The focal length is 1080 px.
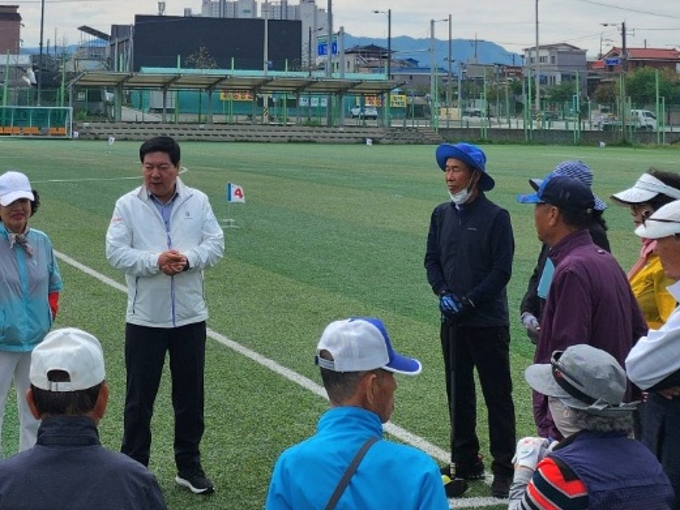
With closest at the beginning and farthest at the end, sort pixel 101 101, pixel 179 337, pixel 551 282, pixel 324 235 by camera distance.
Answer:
1. pixel 551 282
2. pixel 179 337
3. pixel 324 235
4. pixel 101 101

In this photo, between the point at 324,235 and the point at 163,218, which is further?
the point at 324,235

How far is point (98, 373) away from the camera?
10.5 ft

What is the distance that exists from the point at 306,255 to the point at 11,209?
10.1 metres

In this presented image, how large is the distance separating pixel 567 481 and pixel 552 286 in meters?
1.75

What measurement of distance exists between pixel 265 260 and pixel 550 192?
34.1 feet

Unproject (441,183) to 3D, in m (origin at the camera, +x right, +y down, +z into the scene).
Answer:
(2.87, -2.05, 31.31)

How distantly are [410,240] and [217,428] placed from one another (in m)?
10.9

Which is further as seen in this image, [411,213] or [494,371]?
[411,213]

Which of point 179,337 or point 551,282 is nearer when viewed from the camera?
point 551,282

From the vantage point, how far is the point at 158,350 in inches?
267

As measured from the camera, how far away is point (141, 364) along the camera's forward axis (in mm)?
6716

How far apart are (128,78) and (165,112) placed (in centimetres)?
483

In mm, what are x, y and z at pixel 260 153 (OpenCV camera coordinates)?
(-3580, -4577, 48547)

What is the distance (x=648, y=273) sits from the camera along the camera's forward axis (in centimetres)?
625

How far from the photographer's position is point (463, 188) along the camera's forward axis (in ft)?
23.1

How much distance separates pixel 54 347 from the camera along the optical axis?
3218mm

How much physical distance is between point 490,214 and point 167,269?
6.91 ft

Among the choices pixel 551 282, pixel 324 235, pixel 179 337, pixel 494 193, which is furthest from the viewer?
pixel 494 193

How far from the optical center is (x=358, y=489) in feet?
10.6

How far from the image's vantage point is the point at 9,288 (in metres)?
6.43

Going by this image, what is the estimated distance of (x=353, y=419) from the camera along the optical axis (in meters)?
3.35

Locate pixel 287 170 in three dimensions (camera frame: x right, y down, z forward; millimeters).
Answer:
(-1708, -2768, 35327)
